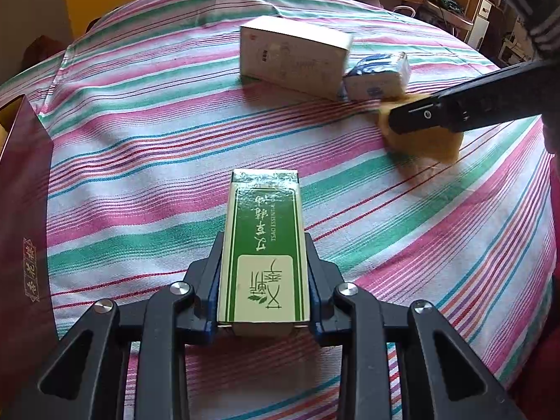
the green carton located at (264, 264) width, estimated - 3.0 centimeters
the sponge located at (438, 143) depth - 15.5 centimeters
